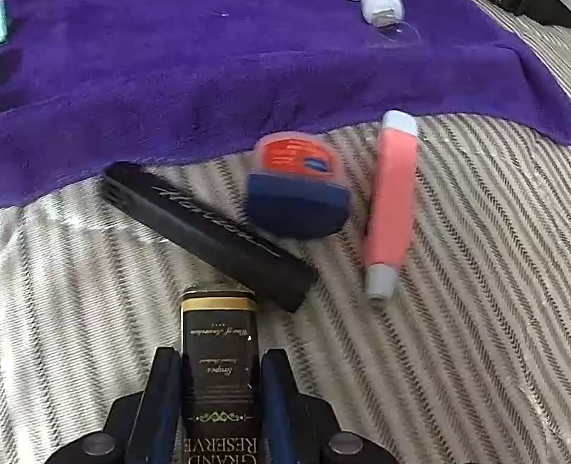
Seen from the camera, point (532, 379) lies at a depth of 13.7cm.
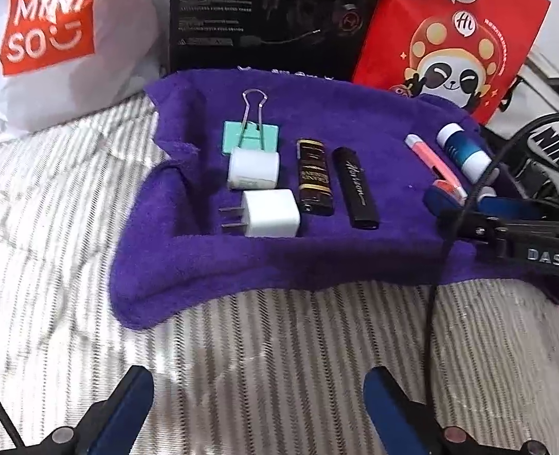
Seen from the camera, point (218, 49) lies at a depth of 29.0cm.
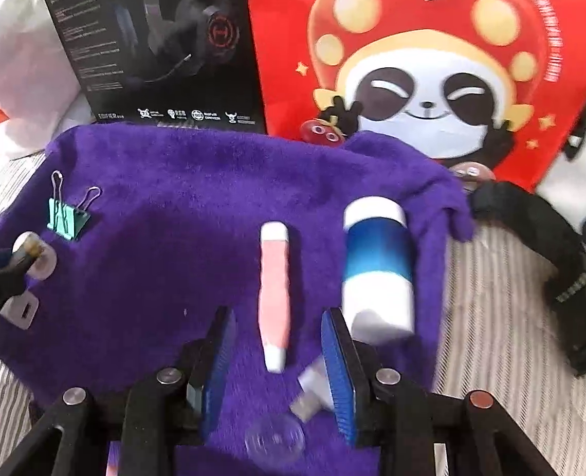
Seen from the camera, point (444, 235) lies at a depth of 16.2cm.
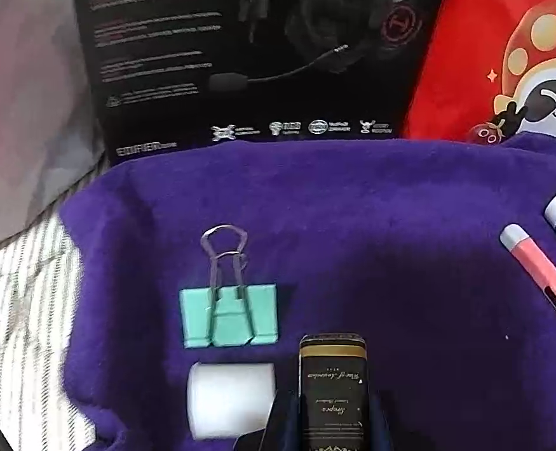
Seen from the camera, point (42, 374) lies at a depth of 16.2cm.
